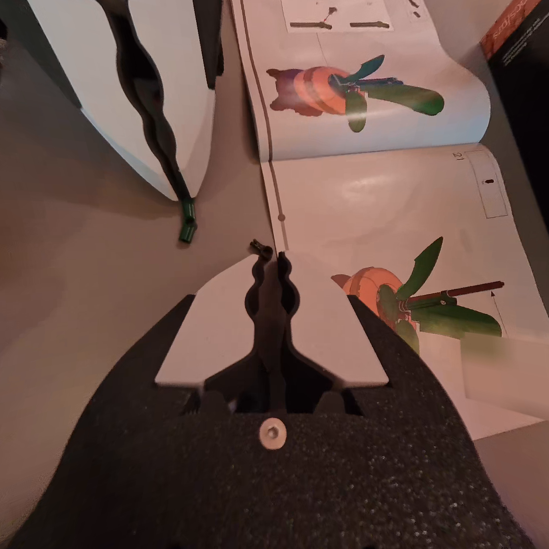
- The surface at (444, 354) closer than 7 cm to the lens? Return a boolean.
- False
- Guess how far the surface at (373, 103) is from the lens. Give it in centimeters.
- ~16.5 cm
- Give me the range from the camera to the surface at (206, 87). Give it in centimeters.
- ~11.2 cm
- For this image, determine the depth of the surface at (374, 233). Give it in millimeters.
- ~159 mm
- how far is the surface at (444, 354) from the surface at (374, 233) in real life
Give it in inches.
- ~3.5 in
